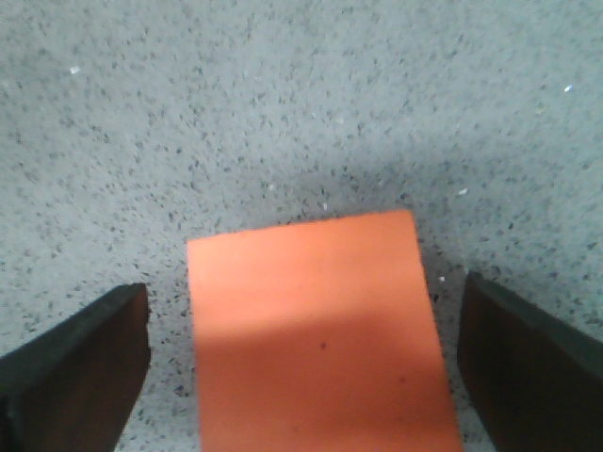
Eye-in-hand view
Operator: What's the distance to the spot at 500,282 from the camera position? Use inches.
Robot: approx. 6.9 in
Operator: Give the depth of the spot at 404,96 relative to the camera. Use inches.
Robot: approx. 7.9 in
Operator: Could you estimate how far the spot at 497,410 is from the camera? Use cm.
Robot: approx. 9.1 cm
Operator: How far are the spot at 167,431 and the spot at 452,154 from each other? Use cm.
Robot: approx. 15.0 cm
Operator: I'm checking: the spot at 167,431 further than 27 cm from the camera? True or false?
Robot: false
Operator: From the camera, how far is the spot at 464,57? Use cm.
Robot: approx. 20.7 cm
